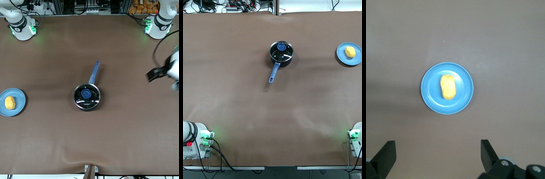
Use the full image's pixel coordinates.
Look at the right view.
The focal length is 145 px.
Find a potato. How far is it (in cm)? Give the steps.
Pixel: (448, 86)
Endpoints: (446, 74), (450, 99)
Span in pixels = sqrt((450 - 446)^2 + (99 - 74)^2) = 25 px
Real span: about 9.1 cm
Depth = focal length * real span / span in pixels = 145 * 9.1 / 25 = 52.8 cm
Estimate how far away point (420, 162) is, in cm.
59.5
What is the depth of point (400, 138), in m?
0.58
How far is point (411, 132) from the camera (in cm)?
57.9
